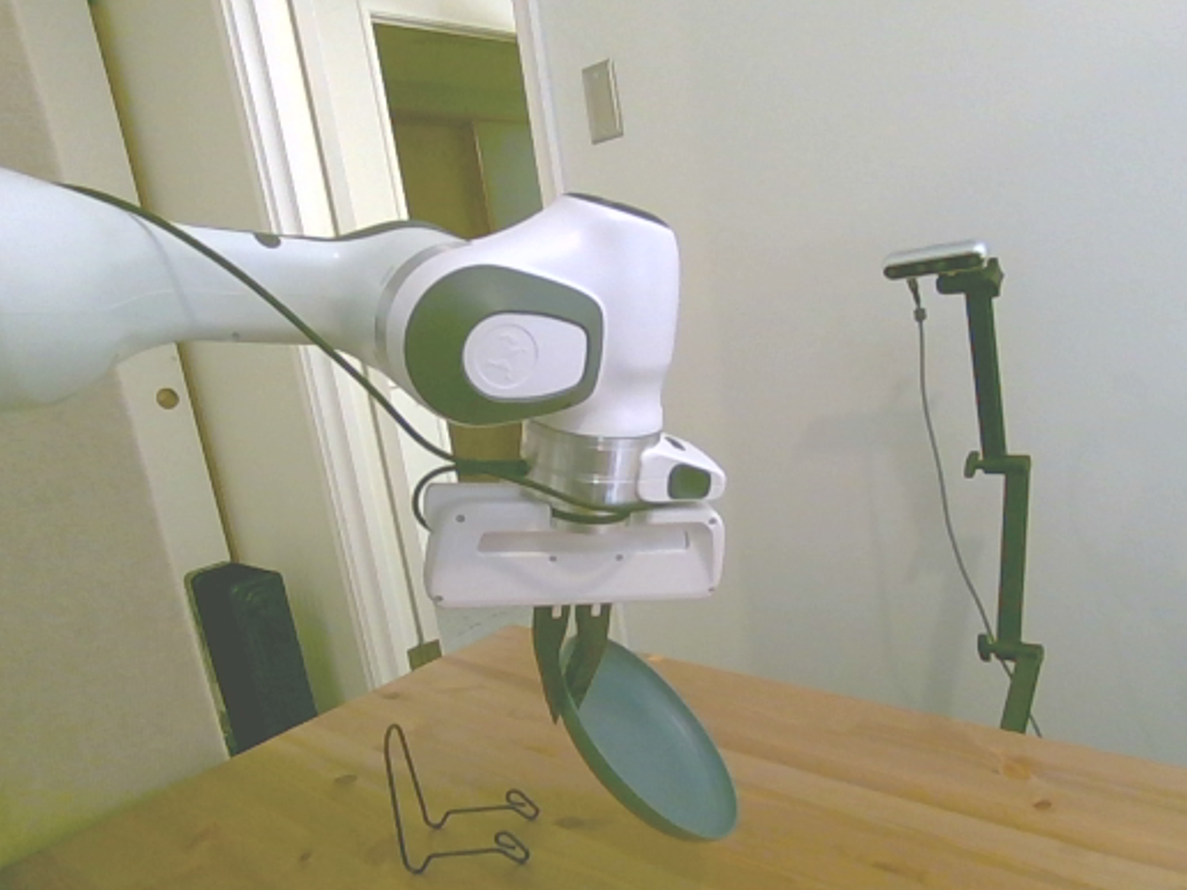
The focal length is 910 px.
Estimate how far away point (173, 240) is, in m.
0.470
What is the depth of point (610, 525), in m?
0.571
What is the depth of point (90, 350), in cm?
40.1
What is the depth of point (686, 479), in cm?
57.2
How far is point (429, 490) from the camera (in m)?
0.554
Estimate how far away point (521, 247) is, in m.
0.478
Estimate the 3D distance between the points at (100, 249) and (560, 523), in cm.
27.8
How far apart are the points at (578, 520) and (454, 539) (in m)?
0.076
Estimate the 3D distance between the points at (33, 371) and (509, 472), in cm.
25.4
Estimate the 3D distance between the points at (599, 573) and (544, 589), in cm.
3.7
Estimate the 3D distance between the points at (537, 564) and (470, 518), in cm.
5.4
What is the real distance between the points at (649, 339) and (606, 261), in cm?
5.1
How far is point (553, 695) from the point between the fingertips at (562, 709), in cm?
2.5
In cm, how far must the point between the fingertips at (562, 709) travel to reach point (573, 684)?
3.0
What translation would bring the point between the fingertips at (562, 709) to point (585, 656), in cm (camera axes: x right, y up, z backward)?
1.8, 4.1, 2.5
